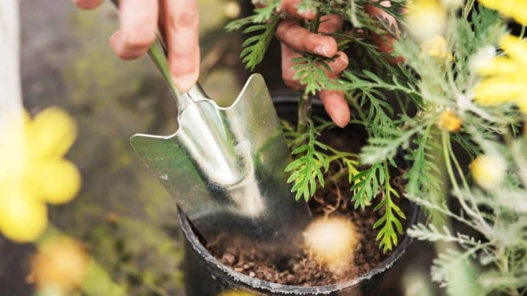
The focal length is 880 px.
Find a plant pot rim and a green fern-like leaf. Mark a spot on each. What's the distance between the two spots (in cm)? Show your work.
Plant pot rim: at (293, 288), depth ≈ 57.8 cm
Green fern-like leaf: at (307, 166), depth ≈ 57.5 cm
Gap across the image ≈ 8.2 cm
Depth gap = 57.8 - 57.5 = 0.3 cm
Total distance = √(gap across the image² + depth gap²) = √(8.2² + 0.3²) = 8.2 cm
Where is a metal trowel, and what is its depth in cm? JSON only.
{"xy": [225, 163], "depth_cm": 59.8}
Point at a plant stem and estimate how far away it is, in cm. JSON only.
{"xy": [306, 95], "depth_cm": 60.9}
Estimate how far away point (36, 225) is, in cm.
84.3
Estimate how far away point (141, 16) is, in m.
0.492
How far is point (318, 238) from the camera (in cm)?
64.9
